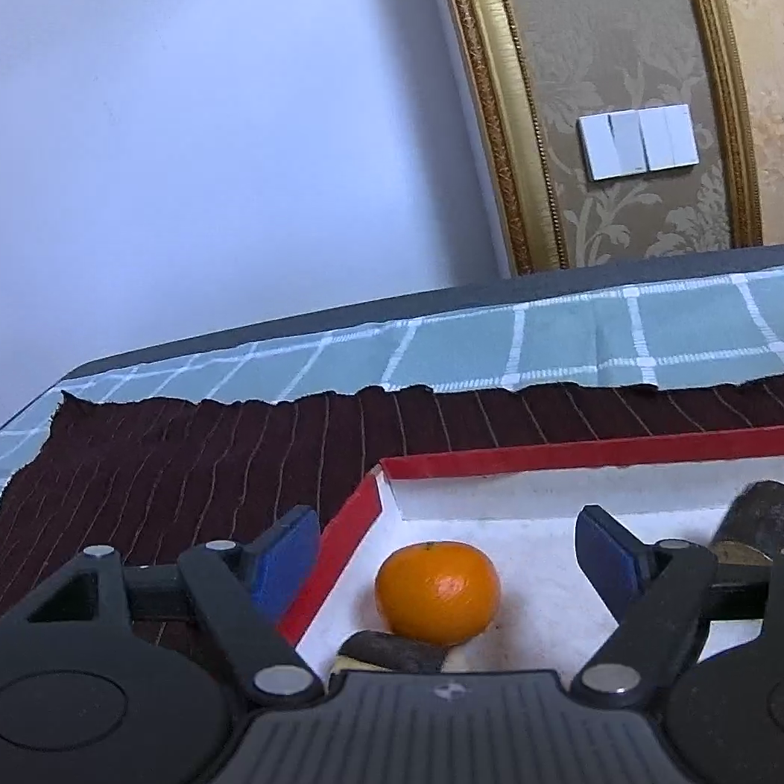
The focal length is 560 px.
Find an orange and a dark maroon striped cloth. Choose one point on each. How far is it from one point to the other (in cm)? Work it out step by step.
Orange: at (435, 590), depth: about 16.9 cm
Dark maroon striped cloth: at (157, 476), depth: about 34.2 cm
Offset in the image plane: about 19.4 cm
Depth offset = 34.2 - 16.9 = 17.3 cm
Straight-line distance = sqrt(offset in the image plane^2 + depth offset^2) = sqrt(19.4^2 + 17.3^2) = 26.0 cm
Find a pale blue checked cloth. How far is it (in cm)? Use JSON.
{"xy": [733, 328], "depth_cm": 35.0}
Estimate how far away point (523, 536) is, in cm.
22.4
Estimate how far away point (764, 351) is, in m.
0.32
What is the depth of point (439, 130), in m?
0.74
